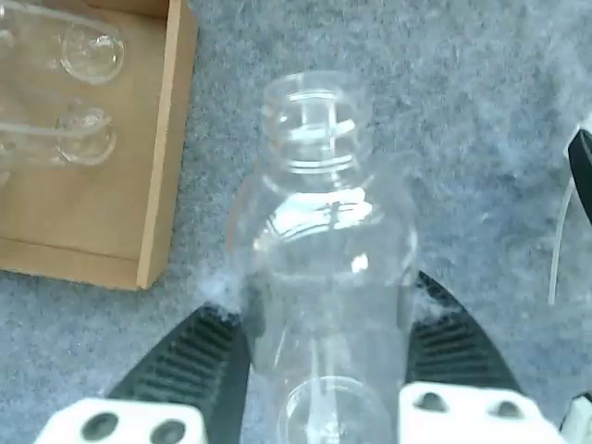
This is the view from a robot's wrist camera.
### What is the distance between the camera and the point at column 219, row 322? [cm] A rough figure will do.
Roughly 11cm

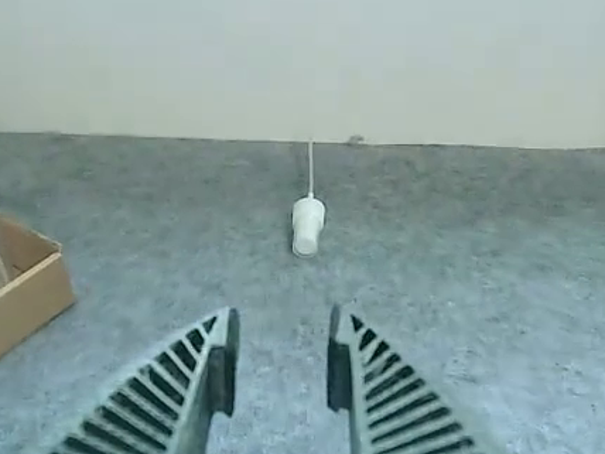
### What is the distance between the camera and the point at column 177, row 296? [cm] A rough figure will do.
Roughly 40cm

